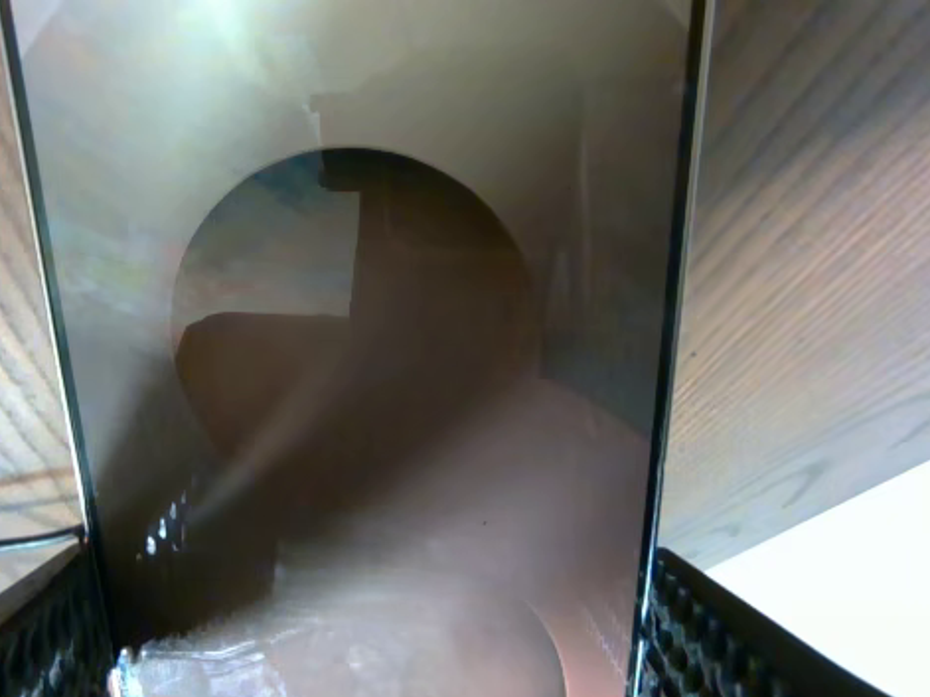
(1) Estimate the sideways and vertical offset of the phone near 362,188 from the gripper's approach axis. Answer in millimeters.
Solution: 2 mm left, then 56 mm up.
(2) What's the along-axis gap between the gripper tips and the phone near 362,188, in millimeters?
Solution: Roughly 10 mm.
